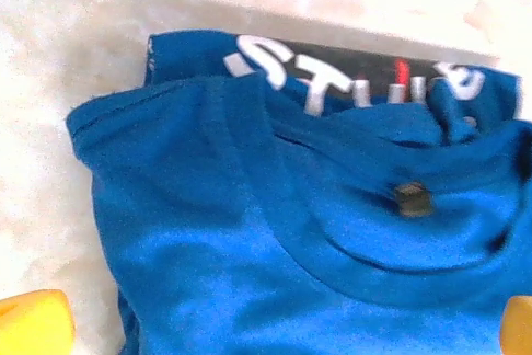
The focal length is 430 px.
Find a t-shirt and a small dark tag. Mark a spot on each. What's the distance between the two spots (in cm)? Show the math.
T-shirt: at (288, 245), depth ≈ 16.7 cm
Small dark tag: at (413, 196), depth ≈ 17.8 cm
Gap in the image plane ≈ 5.5 cm
Depth gap = 17.8 - 16.7 = 1.1 cm
Straight-line distance = √(gap in the image plane² + depth gap²) = √(5.5² + 1.1²) = 5.6 cm
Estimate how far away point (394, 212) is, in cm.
17.7
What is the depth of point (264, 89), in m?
0.18
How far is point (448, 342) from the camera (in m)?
0.20
